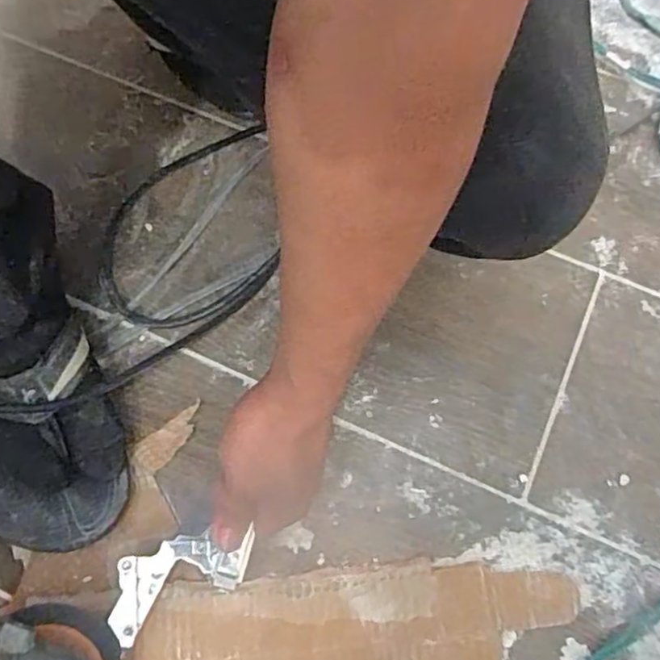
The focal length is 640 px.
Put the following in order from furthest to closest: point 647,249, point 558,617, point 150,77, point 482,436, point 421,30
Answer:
point 150,77 > point 647,249 > point 482,436 > point 558,617 > point 421,30

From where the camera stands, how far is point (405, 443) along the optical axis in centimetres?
46.1

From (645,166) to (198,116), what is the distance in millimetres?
386

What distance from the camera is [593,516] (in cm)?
44.1

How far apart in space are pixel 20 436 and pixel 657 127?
56.3 cm

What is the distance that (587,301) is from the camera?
0.505m

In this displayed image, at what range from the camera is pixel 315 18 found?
0.229m

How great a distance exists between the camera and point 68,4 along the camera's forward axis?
61.8 cm

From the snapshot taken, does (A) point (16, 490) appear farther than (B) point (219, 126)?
No

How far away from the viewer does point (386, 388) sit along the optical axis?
0.477 meters

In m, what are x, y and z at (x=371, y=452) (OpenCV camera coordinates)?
(0.030, 0.088, 0.460)

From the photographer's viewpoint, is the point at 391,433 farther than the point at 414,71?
Yes

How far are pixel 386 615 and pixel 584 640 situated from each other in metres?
0.129

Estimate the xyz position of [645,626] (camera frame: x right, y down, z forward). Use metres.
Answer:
(0.206, 0.194, 0.412)

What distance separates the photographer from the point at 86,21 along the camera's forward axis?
61.4 cm

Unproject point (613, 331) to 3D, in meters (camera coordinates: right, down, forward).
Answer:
(0.218, 0.001, 0.494)

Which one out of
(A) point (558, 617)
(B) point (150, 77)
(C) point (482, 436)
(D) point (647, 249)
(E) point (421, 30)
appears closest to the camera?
(E) point (421, 30)

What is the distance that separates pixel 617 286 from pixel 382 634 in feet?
1.043

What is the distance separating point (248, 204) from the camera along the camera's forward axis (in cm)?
53.4

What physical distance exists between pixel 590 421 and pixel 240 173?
34.0 centimetres

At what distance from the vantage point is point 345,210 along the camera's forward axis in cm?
27.1

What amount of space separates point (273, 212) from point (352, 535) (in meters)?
0.266

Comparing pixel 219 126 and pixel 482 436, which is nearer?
pixel 482 436
